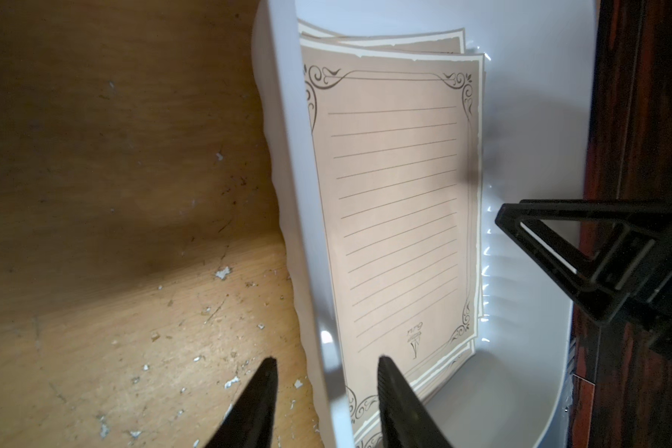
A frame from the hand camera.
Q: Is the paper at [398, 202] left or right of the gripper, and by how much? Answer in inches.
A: Right: 2.2 inches
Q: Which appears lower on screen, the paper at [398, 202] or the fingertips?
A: The fingertips
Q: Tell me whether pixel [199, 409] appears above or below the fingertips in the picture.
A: Below
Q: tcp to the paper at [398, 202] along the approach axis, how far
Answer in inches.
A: 4.3 inches
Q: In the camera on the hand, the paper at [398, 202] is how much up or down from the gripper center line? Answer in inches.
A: Up: 0.8 inches
